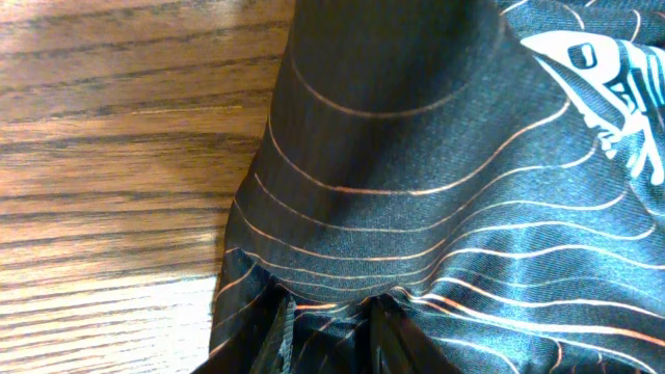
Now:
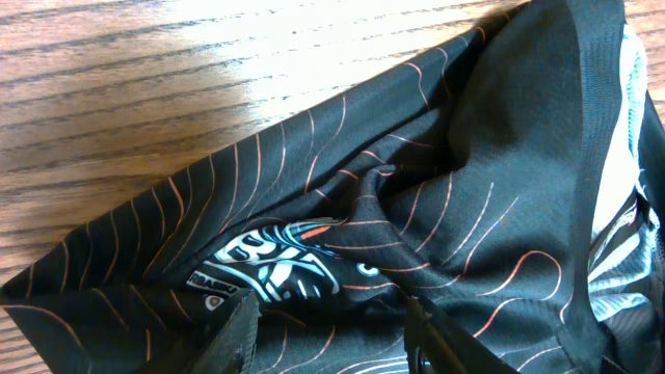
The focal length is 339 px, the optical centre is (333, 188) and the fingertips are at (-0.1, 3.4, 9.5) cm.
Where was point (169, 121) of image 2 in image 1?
[260, 61]
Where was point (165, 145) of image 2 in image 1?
[250, 96]
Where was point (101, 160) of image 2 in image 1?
[167, 109]
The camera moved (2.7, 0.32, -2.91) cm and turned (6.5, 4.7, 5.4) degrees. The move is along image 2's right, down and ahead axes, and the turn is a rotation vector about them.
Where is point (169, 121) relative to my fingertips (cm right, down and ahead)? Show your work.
In image 1: (260, 61)
Lens distortion: small
Without the rotation = (260, 61) rotated by (-6.5, -4.7, -5.4) degrees = (224, 109)
Shift in x = 224 - 169 = 55 px
Pixels from centre = 224 - 333 = -109 px
Depth = (focal length · move right - pixels from centre · move ahead) / shift = (339 · 2.7 - (-109) · (-2.91)) / 55 = (915.3 - 317.19) / 55 = 598.11 / 55 = 10.9 cm
Right of the camera = (x - centre x) · depth / focal length = (169 - 333) · 10.9 / 339 = -5.3 cm
Down from the camera = (y - centre y) · depth / focal length = (121 - 188) · 10.9 / 339 = -2.2 cm
Offset = (right, down, depth) - fingertips = (-5.3, -2.2, 10.9) - (-0.1, 3.4, 9.5) = (-5.2, -5.6, 1.4) cm
Between the fingers? no
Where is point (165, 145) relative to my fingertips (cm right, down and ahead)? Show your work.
In image 1: (250, 96)
Lens distortion: small
Without the rotation = (250, 96) rotated by (-6.5, -4.7, -5.4) degrees = (216, 144)
Shift in x = 216 - 165 = 51 px
Pixels from centre = 216 - 333 = -117 px
Depth = (focal length · move right - pixels from centre · move ahead) / shift = (339 · 2.7 - (-117) · (-2.91)) / 51 = (915.3 - 340.47) / 51 = 574.83 / 51 = 11.3 cm
Right of the camera = (x - centre x) · depth / focal length = (165 - 333) · 11.3 / 339 = -5.6 cm
Down from the camera = (y - centre y) · depth / focal length = (145 - 188) · 11.3 / 339 = -1.4 cm
Offset = (right, down, depth) - fingertips = (-5.6, -1.4, 11.3) - (-0.1, 3.4, 9.5) = (-5.5, -4.8, 1.8) cm
Between the fingers? no
